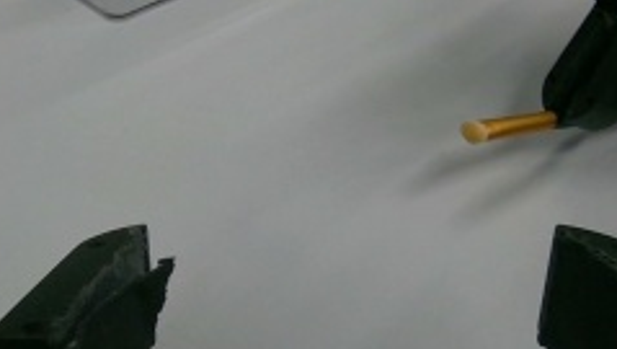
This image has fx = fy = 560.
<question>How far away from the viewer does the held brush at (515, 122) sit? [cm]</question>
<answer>21.3 centimetres</answer>
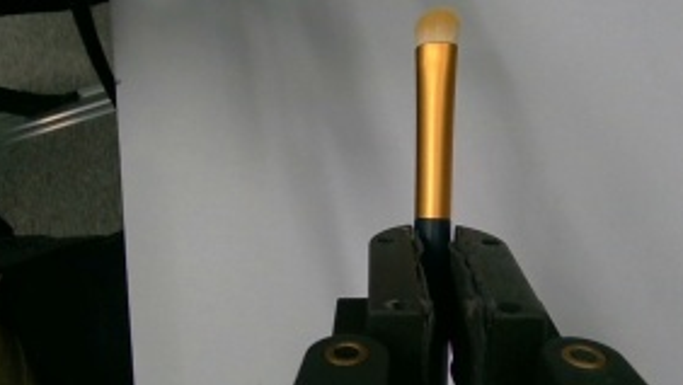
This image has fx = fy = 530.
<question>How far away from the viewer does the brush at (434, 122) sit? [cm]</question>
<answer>8.8 centimetres</answer>
